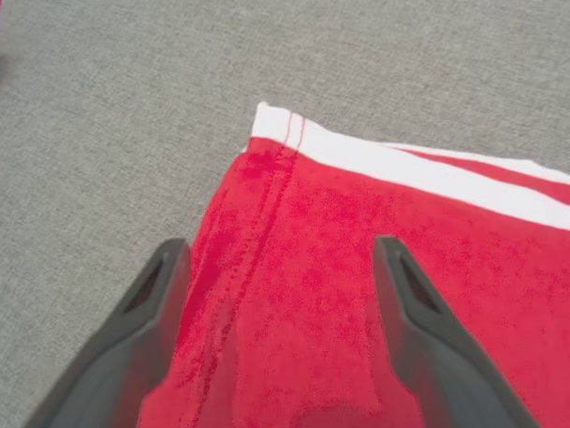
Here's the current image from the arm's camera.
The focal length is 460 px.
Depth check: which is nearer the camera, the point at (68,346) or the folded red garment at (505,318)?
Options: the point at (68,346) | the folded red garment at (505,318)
the folded red garment at (505,318)
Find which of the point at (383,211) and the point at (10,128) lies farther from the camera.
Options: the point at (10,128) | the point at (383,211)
the point at (10,128)
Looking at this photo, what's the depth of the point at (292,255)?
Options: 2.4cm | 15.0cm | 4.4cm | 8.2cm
15.0cm
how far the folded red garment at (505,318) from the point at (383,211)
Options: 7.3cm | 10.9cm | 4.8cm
4.8cm
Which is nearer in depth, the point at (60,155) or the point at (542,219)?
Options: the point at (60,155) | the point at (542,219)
the point at (542,219)
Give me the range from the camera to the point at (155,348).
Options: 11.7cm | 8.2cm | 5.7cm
8.2cm
